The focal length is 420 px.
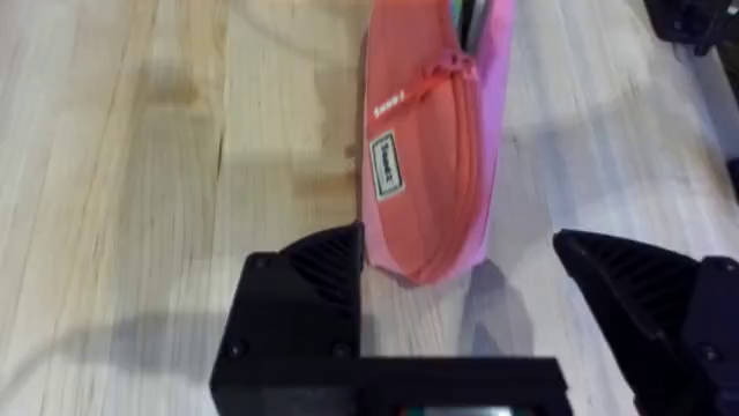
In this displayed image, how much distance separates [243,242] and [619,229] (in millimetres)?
269

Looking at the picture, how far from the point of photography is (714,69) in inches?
15.82

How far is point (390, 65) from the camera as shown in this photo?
0.751 feet

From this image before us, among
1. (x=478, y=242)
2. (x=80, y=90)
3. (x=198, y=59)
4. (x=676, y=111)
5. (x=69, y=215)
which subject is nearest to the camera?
(x=478, y=242)

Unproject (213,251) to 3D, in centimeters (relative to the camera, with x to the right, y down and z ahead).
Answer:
(-8.8, 2.2, 24.2)

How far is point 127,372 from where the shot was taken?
0.212m

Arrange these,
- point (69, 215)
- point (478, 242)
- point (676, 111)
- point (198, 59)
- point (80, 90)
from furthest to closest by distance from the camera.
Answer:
point (676, 111)
point (198, 59)
point (80, 90)
point (69, 215)
point (478, 242)

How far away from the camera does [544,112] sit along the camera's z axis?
0.335 metres

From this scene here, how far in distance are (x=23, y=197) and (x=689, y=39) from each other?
1.770ft

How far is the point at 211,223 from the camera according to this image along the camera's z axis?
247 mm

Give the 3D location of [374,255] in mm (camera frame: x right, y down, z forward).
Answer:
(5, 26, 255)

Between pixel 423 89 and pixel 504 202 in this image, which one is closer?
pixel 423 89

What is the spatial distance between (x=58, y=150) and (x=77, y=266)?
2.79 inches

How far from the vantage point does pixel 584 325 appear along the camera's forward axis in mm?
279

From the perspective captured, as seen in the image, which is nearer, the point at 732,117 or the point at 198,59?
the point at 198,59

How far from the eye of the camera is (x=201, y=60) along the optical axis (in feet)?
0.928

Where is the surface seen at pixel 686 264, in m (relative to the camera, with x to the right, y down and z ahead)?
(0.128, 0.021, 0.168)

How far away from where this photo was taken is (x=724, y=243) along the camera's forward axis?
13.02 inches

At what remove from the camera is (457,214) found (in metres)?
0.199

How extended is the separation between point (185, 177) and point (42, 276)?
88mm

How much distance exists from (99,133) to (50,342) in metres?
0.119

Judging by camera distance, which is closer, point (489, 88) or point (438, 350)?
point (489, 88)
